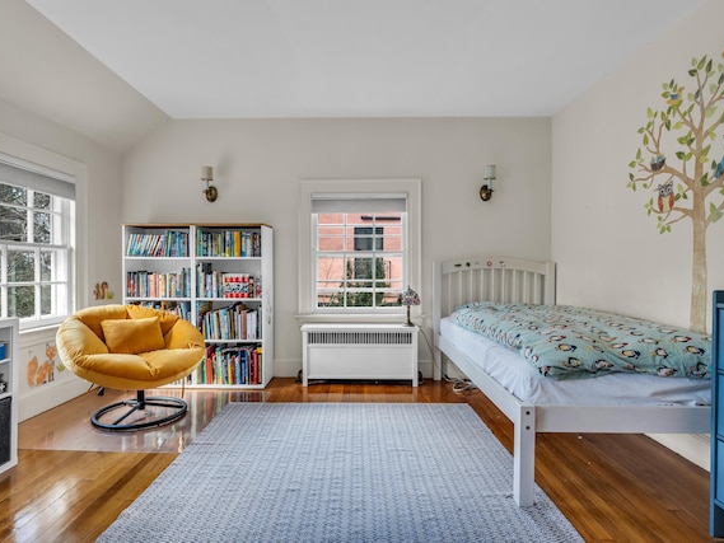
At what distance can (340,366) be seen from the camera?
11.5 feet

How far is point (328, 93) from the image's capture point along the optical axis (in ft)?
10.6

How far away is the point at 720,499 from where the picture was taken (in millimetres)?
1541

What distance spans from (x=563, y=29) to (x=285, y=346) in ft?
10.3

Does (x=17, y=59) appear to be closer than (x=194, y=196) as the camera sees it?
Yes

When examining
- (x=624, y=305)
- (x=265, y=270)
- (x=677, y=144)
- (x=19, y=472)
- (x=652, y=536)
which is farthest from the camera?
(x=265, y=270)

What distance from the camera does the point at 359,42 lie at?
2.50 meters

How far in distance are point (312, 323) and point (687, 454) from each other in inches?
107

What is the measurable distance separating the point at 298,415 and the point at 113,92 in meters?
2.76

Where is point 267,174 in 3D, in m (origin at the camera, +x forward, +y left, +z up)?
(3.74, 0.87, 0.89)

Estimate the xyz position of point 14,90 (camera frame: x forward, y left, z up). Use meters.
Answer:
(2.51, 2.20, 1.14)

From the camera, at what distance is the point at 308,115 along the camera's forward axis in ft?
12.0

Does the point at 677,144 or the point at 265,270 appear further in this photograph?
the point at 265,270

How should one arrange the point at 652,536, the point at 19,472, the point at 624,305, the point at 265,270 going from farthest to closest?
the point at 265,270 > the point at 624,305 > the point at 19,472 > the point at 652,536

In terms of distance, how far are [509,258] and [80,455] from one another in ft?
11.3

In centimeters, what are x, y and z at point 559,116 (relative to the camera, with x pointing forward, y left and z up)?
(363, -173, 137)

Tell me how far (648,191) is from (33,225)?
4216mm

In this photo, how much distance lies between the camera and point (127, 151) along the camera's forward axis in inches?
148

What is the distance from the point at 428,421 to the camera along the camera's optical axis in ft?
8.87

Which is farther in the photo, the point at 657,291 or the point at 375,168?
the point at 375,168

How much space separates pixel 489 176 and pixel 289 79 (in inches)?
72.6

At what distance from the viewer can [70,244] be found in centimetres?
321

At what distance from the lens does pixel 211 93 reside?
320cm
